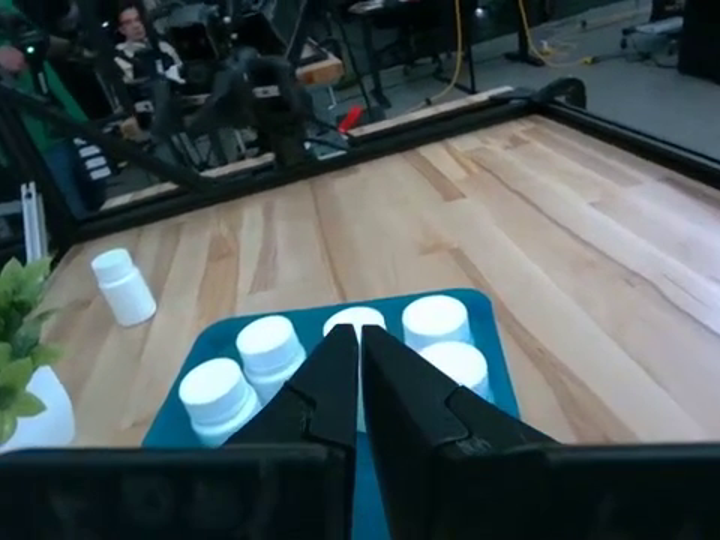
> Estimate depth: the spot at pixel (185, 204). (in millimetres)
Approx. 707 mm.
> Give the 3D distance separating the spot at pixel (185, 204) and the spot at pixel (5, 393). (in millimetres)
Approx. 491 mm.
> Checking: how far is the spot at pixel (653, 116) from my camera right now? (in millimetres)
Approx. 2795 mm.
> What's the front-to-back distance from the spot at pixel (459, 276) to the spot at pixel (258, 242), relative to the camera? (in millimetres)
Approx. 144 mm.
